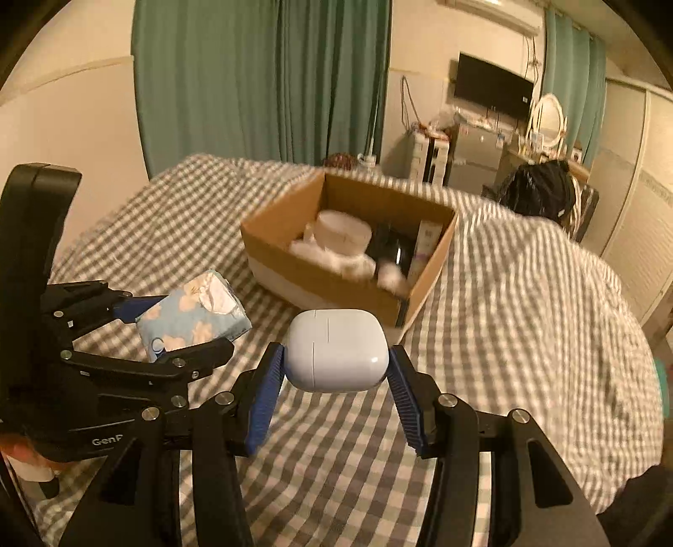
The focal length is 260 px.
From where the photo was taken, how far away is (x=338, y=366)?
9.9 centimetres

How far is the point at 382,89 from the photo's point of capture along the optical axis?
1.705 m

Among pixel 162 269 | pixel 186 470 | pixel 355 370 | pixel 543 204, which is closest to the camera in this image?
pixel 355 370

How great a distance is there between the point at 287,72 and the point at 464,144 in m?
1.555

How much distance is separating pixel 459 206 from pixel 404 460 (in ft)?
1.571

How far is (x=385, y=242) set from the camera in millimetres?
345

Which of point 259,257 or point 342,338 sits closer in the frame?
point 342,338

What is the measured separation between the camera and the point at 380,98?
1.770m

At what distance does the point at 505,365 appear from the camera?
8.06 inches

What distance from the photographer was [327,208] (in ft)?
1.426

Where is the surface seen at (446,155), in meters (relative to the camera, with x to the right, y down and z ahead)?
(0.788, -0.906, 1.586)

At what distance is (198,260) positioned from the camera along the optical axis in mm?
368

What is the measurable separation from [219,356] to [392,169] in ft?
7.649

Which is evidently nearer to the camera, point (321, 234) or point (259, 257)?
point (259, 257)

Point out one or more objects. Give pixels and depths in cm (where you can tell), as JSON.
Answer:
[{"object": "wall-mounted screen", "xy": [494, 88], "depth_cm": 139.5}, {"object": "oval mirror", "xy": [547, 114]}]

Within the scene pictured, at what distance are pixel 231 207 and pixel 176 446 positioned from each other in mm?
458

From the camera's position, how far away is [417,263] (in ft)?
1.118

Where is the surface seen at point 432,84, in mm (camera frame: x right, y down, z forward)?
(792, -1621, 1565)
